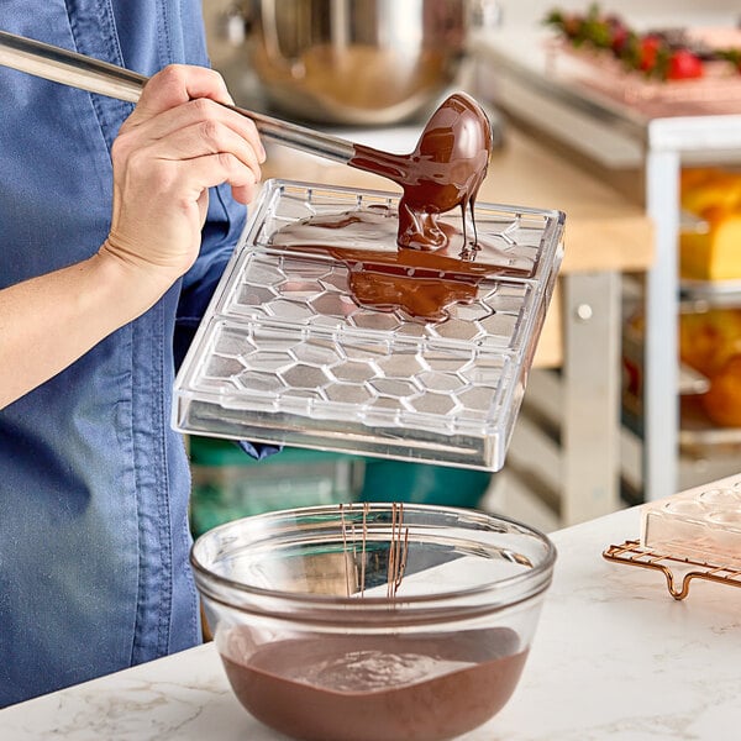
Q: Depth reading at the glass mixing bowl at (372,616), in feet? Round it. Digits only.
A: 4
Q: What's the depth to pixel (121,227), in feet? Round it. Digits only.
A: 5
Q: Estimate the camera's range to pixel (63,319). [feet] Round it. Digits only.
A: 5
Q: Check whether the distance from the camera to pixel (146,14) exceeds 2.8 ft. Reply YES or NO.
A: YES
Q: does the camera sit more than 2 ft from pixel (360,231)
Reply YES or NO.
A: YES
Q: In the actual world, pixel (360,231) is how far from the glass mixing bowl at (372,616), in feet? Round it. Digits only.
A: 1
